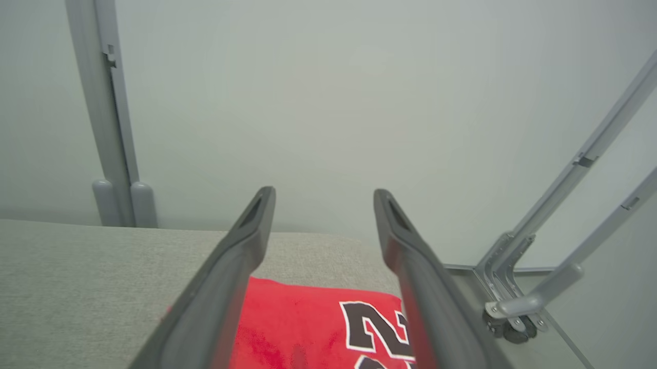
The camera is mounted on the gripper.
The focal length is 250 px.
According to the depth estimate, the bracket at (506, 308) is 24 inches from the camera.
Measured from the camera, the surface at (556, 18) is 18 inches away.
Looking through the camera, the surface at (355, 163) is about 22 inches away.
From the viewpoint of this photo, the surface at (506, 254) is 28 inches away.
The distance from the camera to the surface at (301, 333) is 8 inches.
